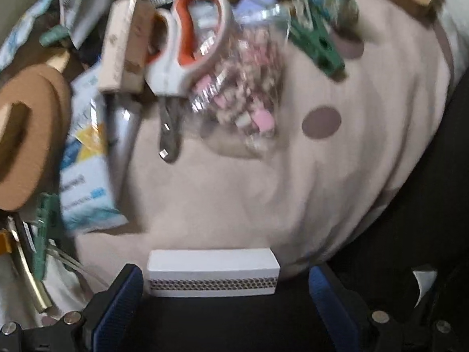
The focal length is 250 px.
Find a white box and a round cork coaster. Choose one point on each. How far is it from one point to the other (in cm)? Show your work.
White box: at (242, 270), depth ~ 10.6 cm
Round cork coaster: at (29, 159), depth ~ 11.3 cm
Offset across the image ~ 13.7 cm
Depth offset = 11.3 - 10.6 = 0.7 cm
Distance = sqrt(offset across the image**2 + depth offset**2) = sqrt(13.7**2 + 0.7**2) = 13.7 cm
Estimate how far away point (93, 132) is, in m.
0.113
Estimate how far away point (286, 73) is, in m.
0.111
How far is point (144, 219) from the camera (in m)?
0.130
